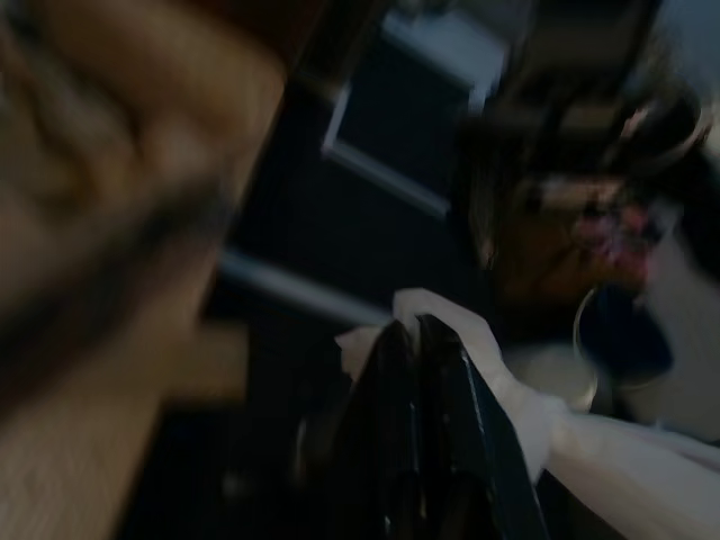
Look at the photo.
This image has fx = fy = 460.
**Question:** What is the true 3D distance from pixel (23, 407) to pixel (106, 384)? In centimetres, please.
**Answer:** 2.1 centimetres

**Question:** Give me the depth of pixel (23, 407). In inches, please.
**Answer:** 4.9 inches

